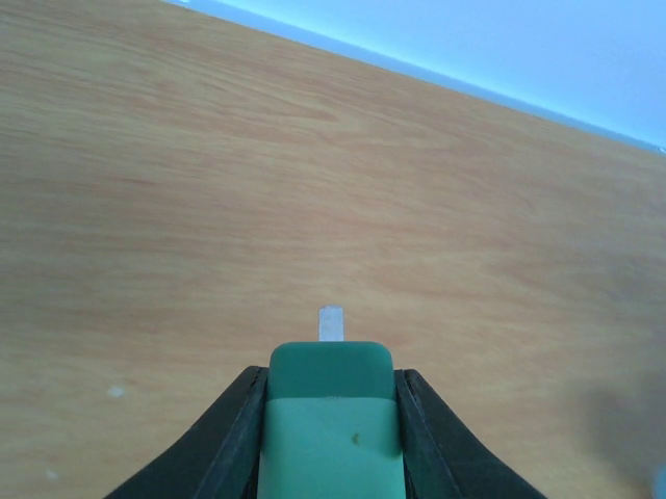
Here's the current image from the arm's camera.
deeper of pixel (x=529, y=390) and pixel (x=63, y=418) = Pixel (x=529, y=390)
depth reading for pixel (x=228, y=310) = 207 millimeters
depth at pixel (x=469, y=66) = 381 millimeters
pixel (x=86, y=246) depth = 190 millimeters
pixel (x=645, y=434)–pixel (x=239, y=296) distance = 313 millimeters
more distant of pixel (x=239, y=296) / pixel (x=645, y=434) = Pixel (x=645, y=434)
